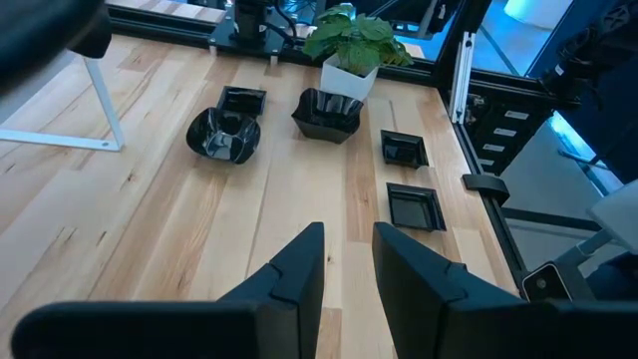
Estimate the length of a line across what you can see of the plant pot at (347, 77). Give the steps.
Physical span: about 8.0 cm
Edges: (321, 71), (372, 85)
Span in the image = sqrt((372 - 321)^2 + (85 - 71)^2) = 53 px
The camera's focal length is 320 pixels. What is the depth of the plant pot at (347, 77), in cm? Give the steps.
Depth = focal length * physical span / span in the image = 320 * 8.0 / 53 = 48.3 cm
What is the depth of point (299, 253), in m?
0.080
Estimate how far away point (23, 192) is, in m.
0.318
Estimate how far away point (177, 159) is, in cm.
38.2
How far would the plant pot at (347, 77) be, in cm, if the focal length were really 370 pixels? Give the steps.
Depth = focal length * physical span / span in the image = 370 * 8.0 / 53 = 55.8 cm
